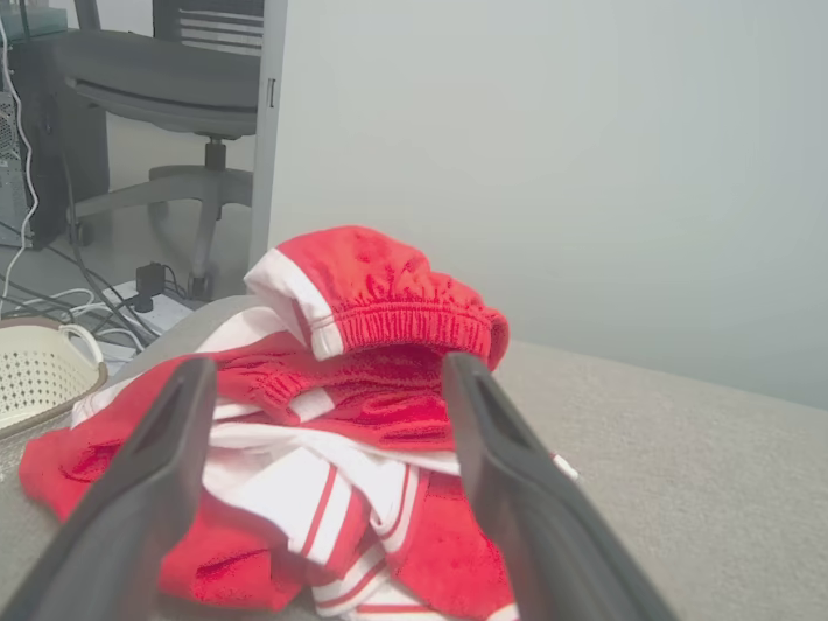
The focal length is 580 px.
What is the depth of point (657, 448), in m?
0.363
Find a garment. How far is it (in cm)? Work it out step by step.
Pixel: (338, 434)
Opposite edges: (264, 609), (308, 234)
Span in pixels = sqrt((308 - 264)^2 + (609 - 234)^2) = 378 px
Physical span ≈ 15.3 cm
Depth = focal length * physical span / span in pixels = 580 * 15.3 / 378 = 23.5 cm
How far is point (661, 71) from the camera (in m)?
0.578
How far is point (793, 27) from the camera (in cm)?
53.4
